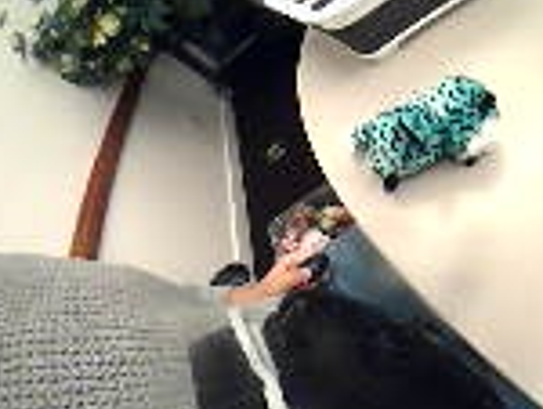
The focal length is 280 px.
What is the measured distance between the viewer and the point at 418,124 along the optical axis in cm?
24.8

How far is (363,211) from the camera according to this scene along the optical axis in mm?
287

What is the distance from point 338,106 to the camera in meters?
0.39

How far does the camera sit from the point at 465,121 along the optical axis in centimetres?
23.4

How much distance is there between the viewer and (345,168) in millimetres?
330

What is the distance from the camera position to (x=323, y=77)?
1.446 feet

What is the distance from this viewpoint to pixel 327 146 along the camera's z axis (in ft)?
1.19

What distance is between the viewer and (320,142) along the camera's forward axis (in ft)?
1.23

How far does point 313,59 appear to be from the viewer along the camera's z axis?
1.597 ft
